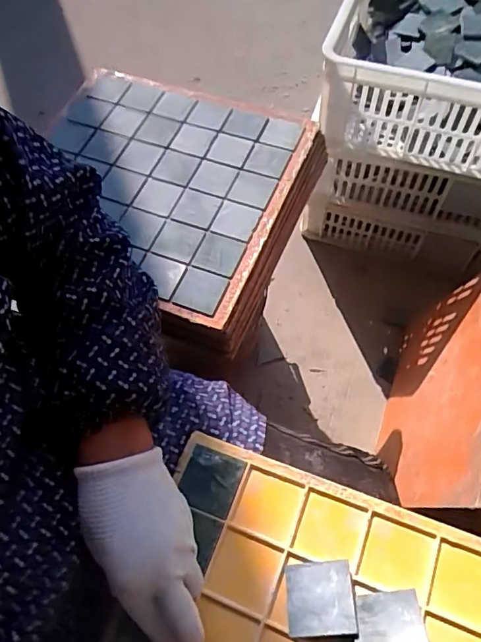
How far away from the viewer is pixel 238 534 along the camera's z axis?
40.9 centimetres

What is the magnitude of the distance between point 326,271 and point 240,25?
0.666 metres

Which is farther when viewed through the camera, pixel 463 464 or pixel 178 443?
pixel 463 464

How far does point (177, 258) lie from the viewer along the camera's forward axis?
1.869ft

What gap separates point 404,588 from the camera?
0.370m

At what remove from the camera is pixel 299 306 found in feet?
3.395

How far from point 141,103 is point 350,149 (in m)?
0.338

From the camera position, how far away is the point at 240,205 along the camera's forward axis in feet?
1.955

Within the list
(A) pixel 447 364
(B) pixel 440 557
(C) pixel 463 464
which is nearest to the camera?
(B) pixel 440 557

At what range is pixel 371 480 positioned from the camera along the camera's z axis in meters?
0.463

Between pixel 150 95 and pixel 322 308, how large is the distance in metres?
0.549

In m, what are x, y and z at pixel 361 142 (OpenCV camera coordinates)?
(0.189, -0.280, 0.779)

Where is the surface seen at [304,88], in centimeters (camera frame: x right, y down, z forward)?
(15.0, -54.3, 116.4)

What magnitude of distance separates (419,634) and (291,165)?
49.4cm

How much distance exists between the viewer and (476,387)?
0.652m

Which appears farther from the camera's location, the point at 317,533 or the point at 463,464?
the point at 463,464

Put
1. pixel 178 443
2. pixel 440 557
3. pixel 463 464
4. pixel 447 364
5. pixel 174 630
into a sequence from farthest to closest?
pixel 447 364
pixel 463 464
pixel 178 443
pixel 440 557
pixel 174 630

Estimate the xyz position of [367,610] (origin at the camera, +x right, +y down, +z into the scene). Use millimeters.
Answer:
(92, 209, 360)

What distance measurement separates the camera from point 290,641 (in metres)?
0.369

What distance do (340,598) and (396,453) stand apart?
0.492m

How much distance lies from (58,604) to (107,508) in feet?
0.262

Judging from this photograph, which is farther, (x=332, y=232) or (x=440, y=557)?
(x=332, y=232)

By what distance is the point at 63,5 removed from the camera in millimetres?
1546
